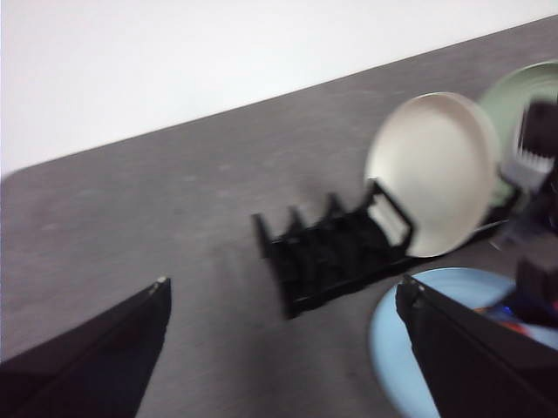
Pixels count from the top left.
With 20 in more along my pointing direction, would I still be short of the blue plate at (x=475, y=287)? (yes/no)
No.
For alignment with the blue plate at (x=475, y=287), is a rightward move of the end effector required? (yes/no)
Yes.
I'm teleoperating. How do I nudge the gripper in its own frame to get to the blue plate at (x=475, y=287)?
Right 8.9 in, down 7.1 in and forward 11.6 in.
